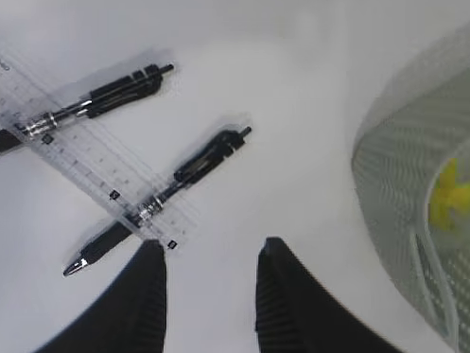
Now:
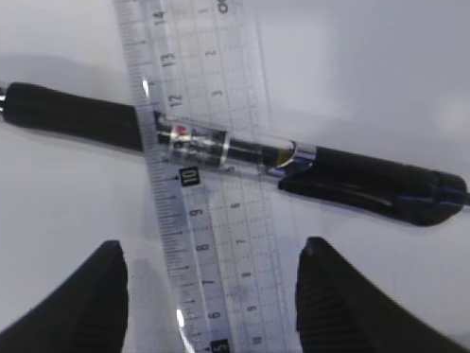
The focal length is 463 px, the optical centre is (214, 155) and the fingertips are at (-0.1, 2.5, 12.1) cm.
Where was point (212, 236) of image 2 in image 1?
[75, 155]
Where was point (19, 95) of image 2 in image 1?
out of view
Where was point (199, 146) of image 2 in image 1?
[41, 125]
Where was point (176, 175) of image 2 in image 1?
[42, 142]
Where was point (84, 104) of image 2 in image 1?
out of view
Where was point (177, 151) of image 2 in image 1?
[35, 133]
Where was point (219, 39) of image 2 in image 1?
[15, 80]
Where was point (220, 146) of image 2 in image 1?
[49, 119]
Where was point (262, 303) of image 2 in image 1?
[119, 165]
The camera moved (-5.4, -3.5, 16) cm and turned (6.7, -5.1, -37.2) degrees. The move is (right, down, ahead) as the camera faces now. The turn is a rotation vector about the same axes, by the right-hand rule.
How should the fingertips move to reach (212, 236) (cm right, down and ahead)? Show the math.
In image 1: (75, 155)
Lens distortion: small
Without the rotation = (75, 155) rotated by (-6.7, 5.1, 37.2) degrees = (127, 136)
Disparity in y = 136 − 236 = -100 px
Pixels from centre = 136 − 155 = -19 px
Depth = (focal length × move down − pixels from centre × move ahead) ÷ disparity = (463 × (-3.5) − (-19) × 16) ÷ (-100) = (-1620.5 − (-304)) ÷ (-100) = -1316.5 ÷ (-100) = 13.2 cm
Right of the camera = (x − centre x) × depth ÷ focal length = (212 − 214) × 13.2 ÷ 463 = -0.1 cm
Down from the camera = (y − centre y) × depth ÷ focal length = (236 − 155) × 13.2 ÷ 463 = 2.3 cm
From the fingertips = (right, down, depth) − fingertips = (-0.1, 2.3, 13.2) − (-0.1, 2.5, 12.1) = (0.0, -0.2, 1.1) cm
Is that point where the fingertips would close? maybe
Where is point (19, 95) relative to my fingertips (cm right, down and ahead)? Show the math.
In image 1: out of view, so can't triangulate
Depth ≈ 11.6 cm
Right of the camera = (x − centre x) × depth ÷ focal length = (19 − 214) × 11.6 ÷ 463 = -4.9 cm
Down from the camera = (y − centre y) × depth ÷ focal length = (95 − 155) × 11.6 ÷ 463 = -1.5 cm
From the fingertips = (right, down, depth) − fingertips = (-4.9, -1.5, 11.6) − (-0.1, 2.5, 12.1) = (-4.8, -4.0, -0.5) cm
Is that point where the fingertips would close? no
